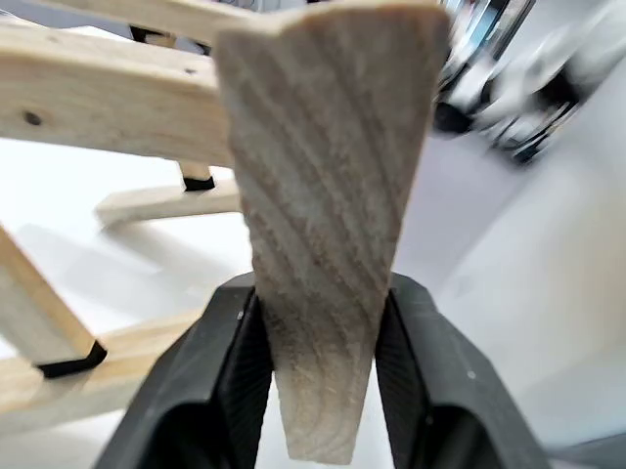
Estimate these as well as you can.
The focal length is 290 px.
Next: pixel (356, 384) or pixel (151, 251), which is closer to the camera?
A: pixel (356, 384)
B: pixel (151, 251)
=> A
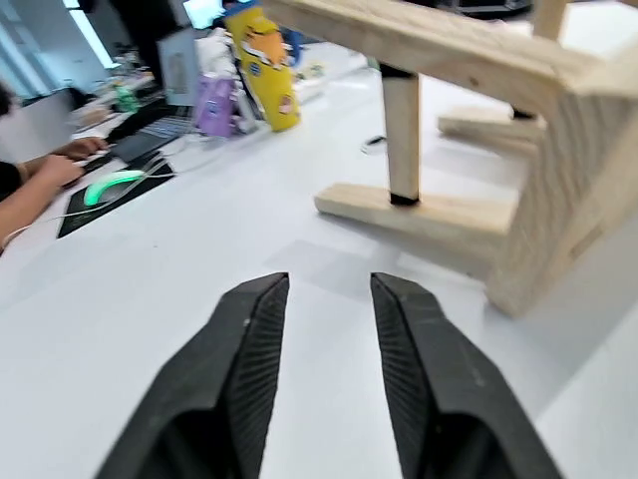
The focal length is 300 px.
Next: pixel (622, 149) or pixel (512, 243), which is closer to the camera?
A: pixel (512, 243)
B: pixel (622, 149)
=> B
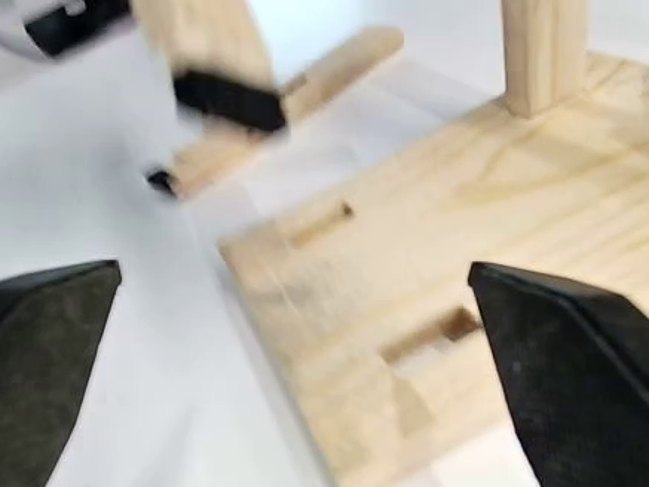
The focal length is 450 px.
Next: pixel (538, 230) or pixel (416, 465), which is closer to the camera?
A: pixel (416, 465)
B: pixel (538, 230)
=> A
